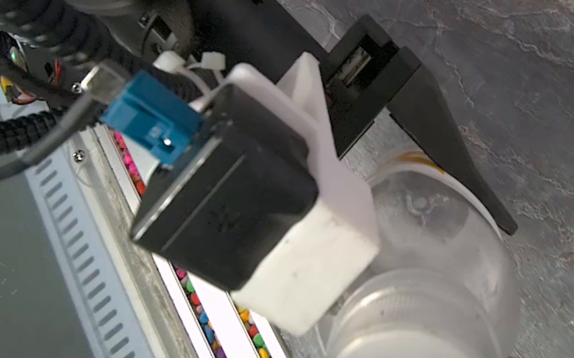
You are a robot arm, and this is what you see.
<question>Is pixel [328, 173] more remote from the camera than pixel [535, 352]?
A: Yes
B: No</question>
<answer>B</answer>
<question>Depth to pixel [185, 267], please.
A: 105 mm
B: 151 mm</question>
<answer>A</answer>
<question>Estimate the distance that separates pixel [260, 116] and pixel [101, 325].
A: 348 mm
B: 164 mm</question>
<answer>A</answer>
